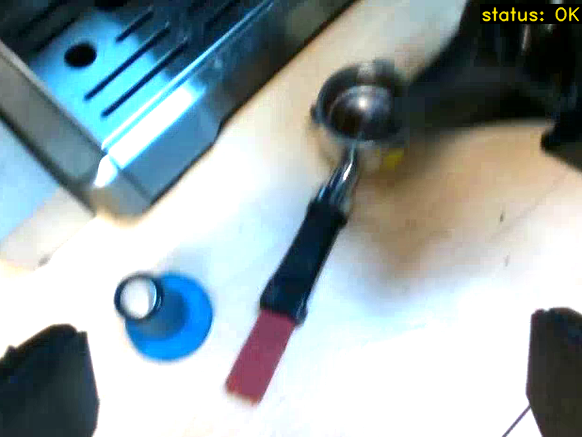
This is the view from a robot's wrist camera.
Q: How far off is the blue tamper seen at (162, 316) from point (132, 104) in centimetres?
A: Approx. 12.2 cm
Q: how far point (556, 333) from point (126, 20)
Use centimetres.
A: Approx. 31.1 cm
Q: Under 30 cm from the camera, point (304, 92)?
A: No
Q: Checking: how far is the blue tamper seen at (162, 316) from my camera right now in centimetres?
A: Approx. 28.9 cm
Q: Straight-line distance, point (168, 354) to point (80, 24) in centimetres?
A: Approx. 20.1 cm
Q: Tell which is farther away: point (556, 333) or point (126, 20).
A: Point (126, 20)
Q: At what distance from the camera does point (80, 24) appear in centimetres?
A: Approx. 34.5 cm
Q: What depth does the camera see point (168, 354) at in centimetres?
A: Approx. 32.5 cm
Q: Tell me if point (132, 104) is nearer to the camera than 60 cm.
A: Yes
